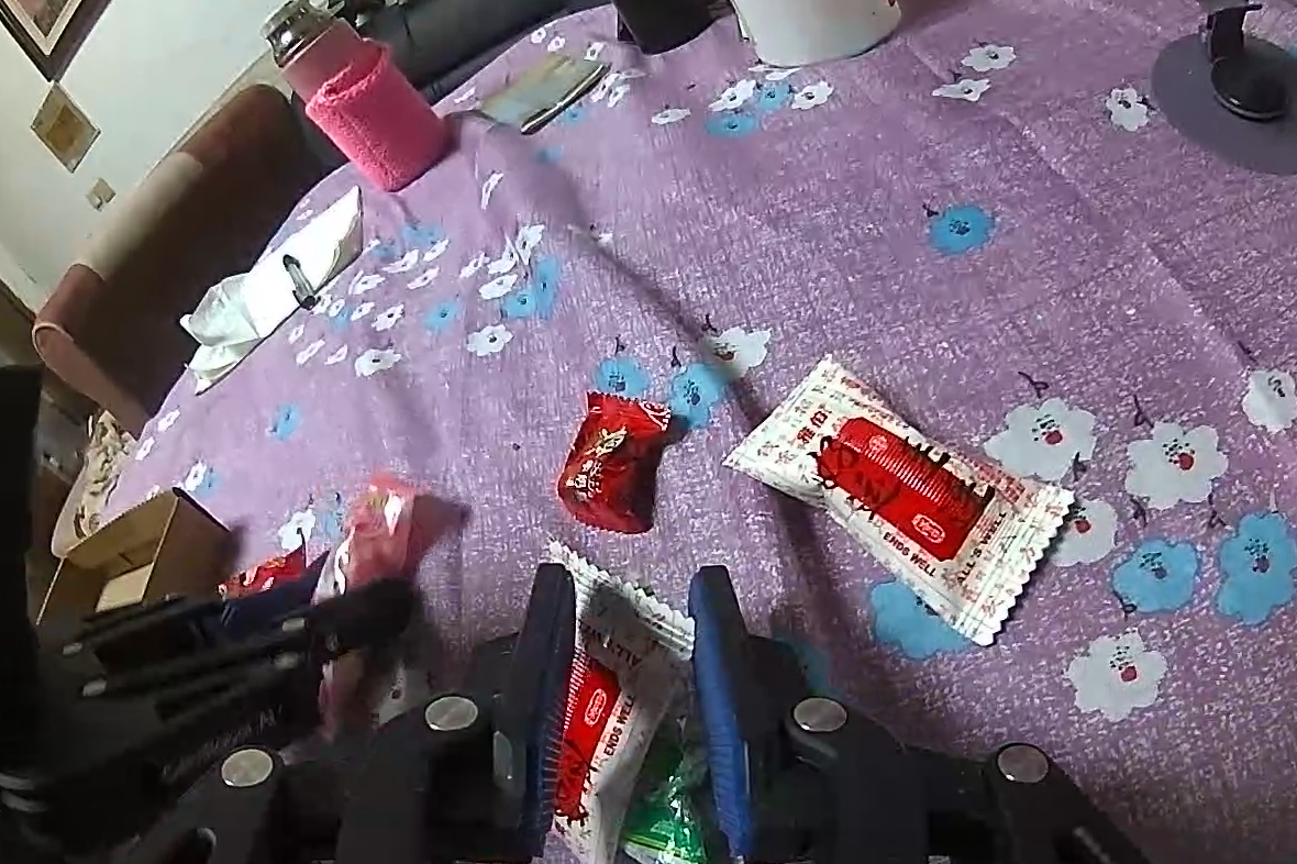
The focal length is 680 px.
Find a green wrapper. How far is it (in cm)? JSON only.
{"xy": [674, 827], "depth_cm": 11.7}
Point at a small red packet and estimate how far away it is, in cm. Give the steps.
Pixel: (613, 464)
Edge pixels: (597, 529), (634, 398)
Span in the image = √((634 − 597)² + (529 − 398)²) = 136 px
Physical span ≈ 3.9 cm
Depth = focal length × physical span / span in the image = 680 × 3.9 / 136 = 19.5 cm
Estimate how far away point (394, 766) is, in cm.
6.7
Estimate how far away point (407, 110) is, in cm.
47.8
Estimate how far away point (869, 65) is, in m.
0.274
